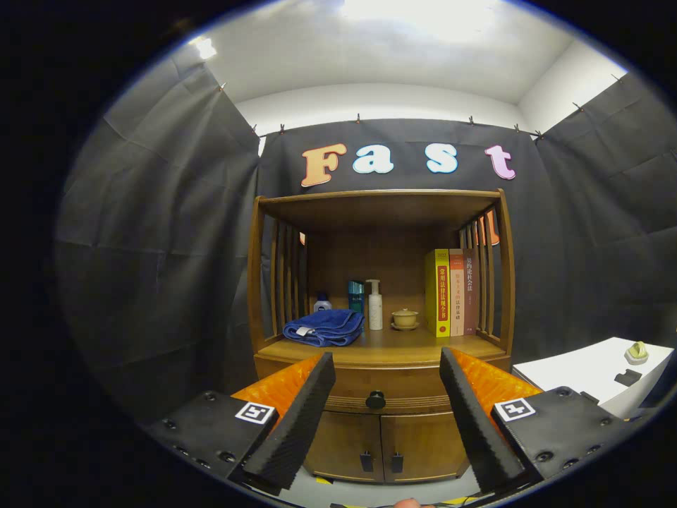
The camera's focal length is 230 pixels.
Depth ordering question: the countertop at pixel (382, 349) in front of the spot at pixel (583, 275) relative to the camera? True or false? True.
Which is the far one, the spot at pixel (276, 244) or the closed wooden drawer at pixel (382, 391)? spot at pixel (276, 244)
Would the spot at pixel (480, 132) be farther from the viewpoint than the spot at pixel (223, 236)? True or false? True.
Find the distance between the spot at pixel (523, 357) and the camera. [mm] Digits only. 923
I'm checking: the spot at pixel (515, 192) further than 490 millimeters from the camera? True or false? True.
